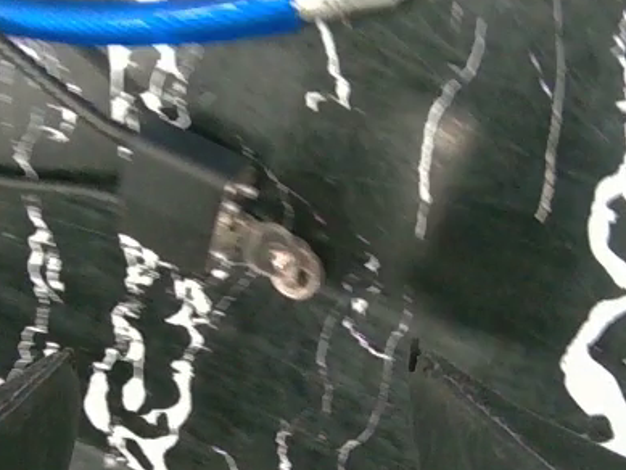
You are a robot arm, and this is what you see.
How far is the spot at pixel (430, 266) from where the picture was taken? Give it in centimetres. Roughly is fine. 19 cm.
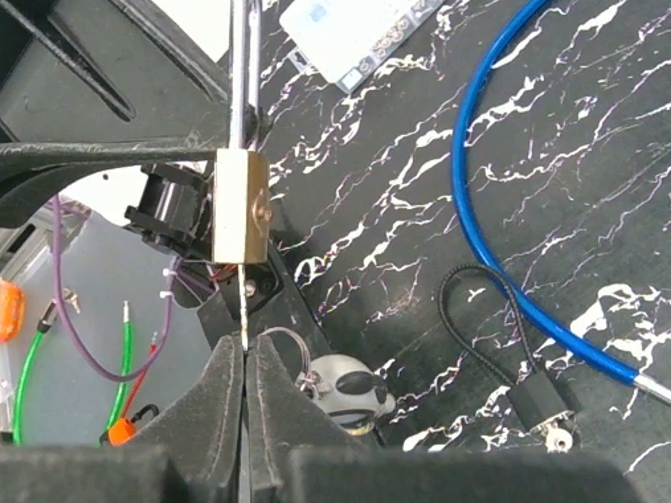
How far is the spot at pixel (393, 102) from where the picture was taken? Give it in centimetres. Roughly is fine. 59 cm.
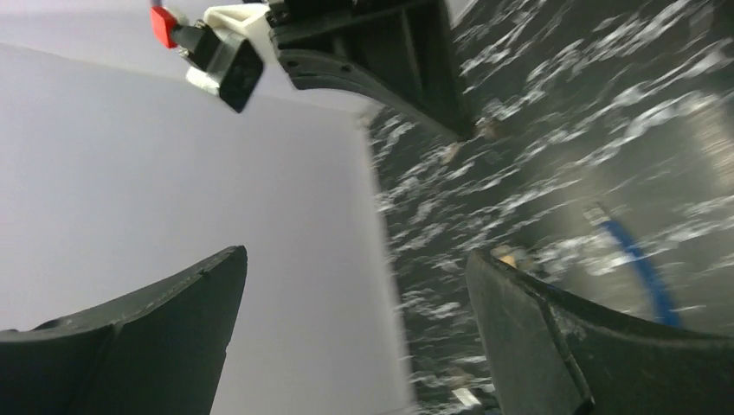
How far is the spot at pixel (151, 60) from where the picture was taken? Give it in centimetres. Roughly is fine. 82 cm.
